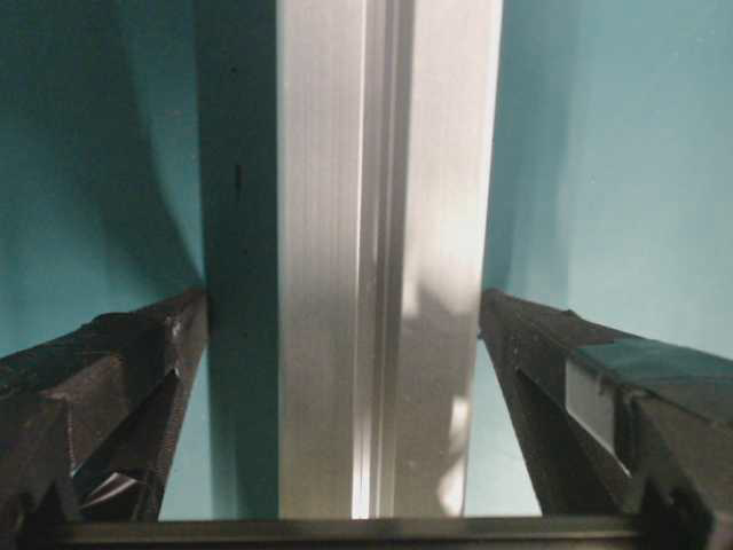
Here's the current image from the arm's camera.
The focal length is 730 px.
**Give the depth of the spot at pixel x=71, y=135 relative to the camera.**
It's about 14.0 cm away.

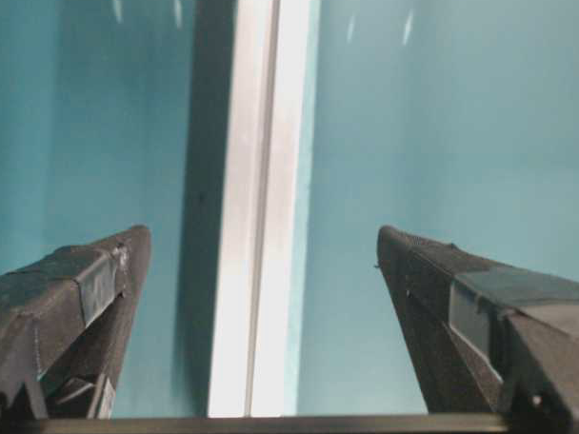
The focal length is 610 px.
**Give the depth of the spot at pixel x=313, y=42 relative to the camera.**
It's about 30.0 cm away.

